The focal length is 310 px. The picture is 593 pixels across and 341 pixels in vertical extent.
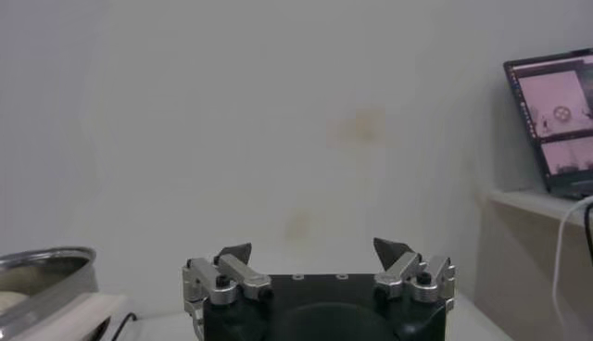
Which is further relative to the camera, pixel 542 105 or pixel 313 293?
pixel 542 105

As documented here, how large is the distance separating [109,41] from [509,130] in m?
0.78

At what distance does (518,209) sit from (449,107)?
0.861 feet

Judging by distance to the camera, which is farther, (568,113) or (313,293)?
(568,113)

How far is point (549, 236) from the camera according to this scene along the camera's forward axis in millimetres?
635

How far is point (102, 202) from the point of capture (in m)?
0.59

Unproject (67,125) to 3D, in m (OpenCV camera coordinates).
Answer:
(-0.431, -0.094, 0.562)

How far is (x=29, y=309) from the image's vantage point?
236mm

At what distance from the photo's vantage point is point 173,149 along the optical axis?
578mm

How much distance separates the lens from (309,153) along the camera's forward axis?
59.4cm

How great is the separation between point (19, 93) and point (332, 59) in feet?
1.89

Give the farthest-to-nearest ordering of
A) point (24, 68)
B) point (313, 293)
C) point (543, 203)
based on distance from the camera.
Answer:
point (24, 68), point (543, 203), point (313, 293)

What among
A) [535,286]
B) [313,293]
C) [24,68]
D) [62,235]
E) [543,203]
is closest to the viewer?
[313,293]

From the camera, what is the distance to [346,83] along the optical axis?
58.2cm

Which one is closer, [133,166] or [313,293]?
[313,293]

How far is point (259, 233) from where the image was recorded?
0.61m

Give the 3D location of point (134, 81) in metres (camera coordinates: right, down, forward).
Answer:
(-0.301, -0.175, 0.556)

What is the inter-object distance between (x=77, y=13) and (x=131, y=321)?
585mm

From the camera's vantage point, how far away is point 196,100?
0.57 m

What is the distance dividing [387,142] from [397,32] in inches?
8.15

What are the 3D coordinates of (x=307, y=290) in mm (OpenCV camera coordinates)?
(4, 57, 153)

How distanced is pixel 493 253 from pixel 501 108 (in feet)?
0.99

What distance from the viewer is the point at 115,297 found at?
0.29 metres
